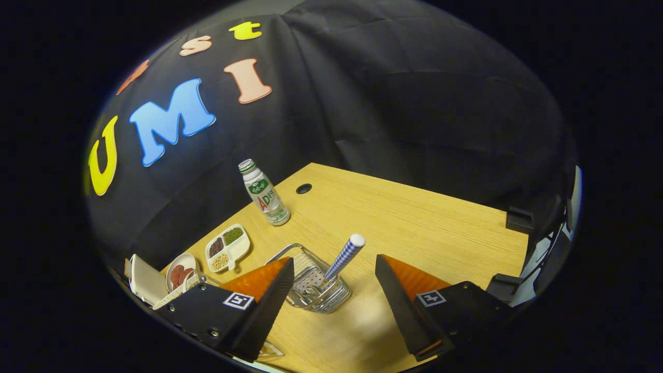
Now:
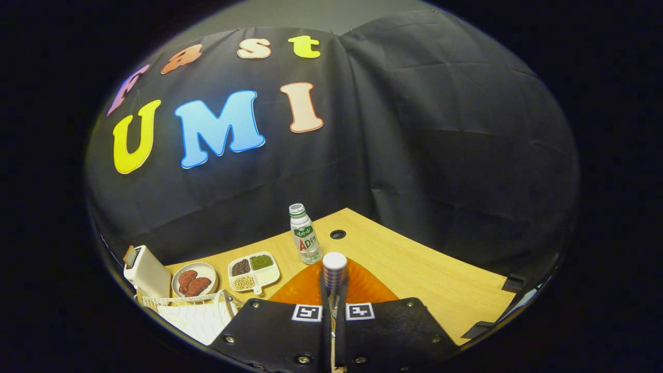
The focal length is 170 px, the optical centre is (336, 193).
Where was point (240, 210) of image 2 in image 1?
[206, 190]
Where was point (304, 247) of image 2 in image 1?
[264, 205]
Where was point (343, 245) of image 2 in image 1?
[310, 198]
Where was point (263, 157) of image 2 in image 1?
[217, 133]
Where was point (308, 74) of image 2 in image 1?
[251, 52]
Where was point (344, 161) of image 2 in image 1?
[300, 121]
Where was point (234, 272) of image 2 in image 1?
[211, 254]
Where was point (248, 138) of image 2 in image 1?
[198, 119]
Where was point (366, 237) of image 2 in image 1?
[334, 184]
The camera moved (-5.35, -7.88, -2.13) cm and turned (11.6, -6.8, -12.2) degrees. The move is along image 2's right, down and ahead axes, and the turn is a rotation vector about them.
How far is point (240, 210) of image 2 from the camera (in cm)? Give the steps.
Match in image 1: (206, 190)
Lens distortion: too large to triangulate
Depth by eye ≈ 61.7 cm
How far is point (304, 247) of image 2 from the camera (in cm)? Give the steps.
Match in image 1: (264, 205)
Lens distortion: too large to triangulate
Depth by eye ≈ 40.2 cm
